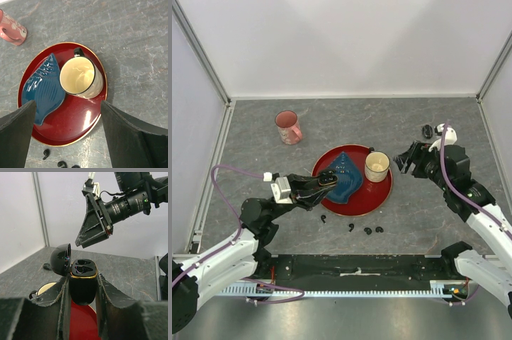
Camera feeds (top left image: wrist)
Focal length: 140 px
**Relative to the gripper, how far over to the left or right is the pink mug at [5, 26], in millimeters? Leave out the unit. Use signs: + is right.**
-216

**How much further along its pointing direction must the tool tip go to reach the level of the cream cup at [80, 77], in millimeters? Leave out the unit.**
168

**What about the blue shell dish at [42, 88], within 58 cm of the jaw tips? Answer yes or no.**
yes

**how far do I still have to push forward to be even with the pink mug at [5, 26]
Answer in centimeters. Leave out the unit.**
37.7

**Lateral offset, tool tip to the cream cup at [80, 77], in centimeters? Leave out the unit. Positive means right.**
+3.3

